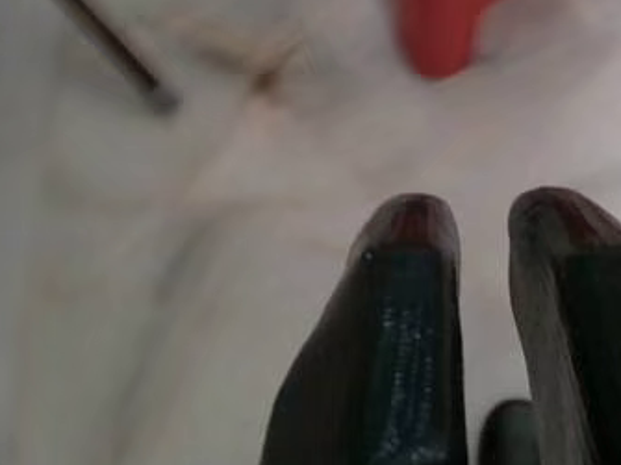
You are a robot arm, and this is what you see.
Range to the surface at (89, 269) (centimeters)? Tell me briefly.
84.0 centimeters or so.
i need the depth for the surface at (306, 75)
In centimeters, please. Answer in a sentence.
The surface at (306, 75) sits about 79.5 centimeters away.
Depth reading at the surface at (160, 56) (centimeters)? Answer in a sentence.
That's 83.9 centimeters.
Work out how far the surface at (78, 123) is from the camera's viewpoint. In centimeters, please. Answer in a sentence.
That's 86.1 centimeters.
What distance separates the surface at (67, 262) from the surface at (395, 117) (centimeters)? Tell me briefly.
Somewhere around 38.3 centimeters.
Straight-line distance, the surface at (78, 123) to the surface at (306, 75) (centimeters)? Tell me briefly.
Around 26.0 centimeters, point to point.
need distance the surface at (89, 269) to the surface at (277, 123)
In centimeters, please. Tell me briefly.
About 25.1 centimeters apart.
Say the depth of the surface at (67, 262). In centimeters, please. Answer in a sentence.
That's 85.1 centimeters.
